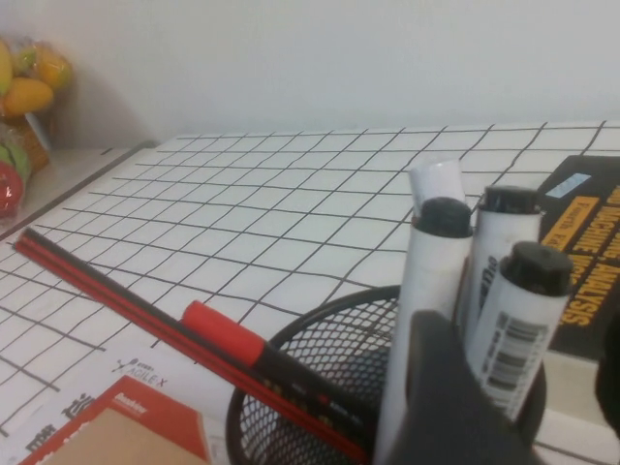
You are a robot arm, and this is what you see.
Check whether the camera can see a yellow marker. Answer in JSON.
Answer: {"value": false}
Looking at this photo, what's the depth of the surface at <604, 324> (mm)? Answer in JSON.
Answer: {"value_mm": 255}
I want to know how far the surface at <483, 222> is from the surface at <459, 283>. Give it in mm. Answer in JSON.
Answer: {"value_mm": 17}
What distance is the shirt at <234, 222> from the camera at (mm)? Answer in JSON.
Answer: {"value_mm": null}
